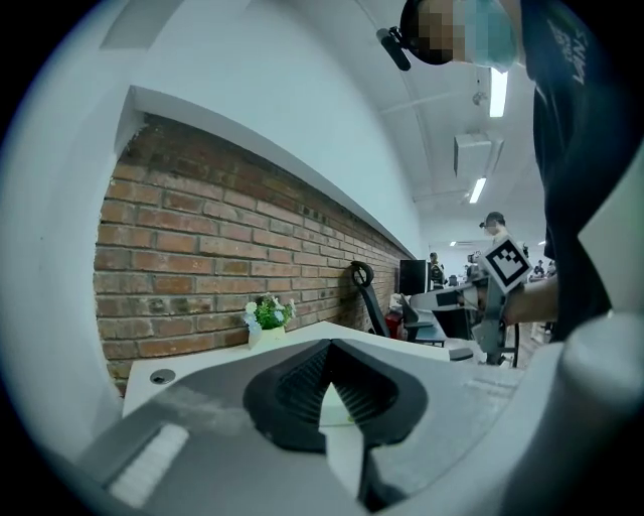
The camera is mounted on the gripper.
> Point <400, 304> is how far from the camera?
5.6 feet.
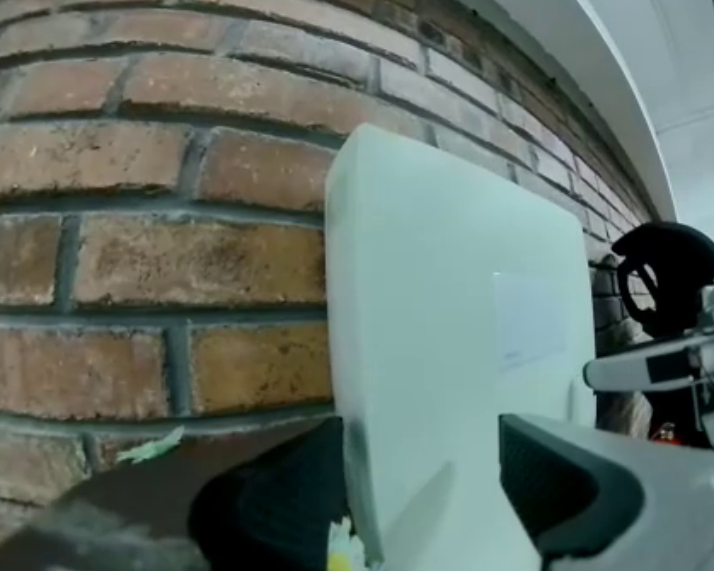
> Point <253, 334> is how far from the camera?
0.5 feet.
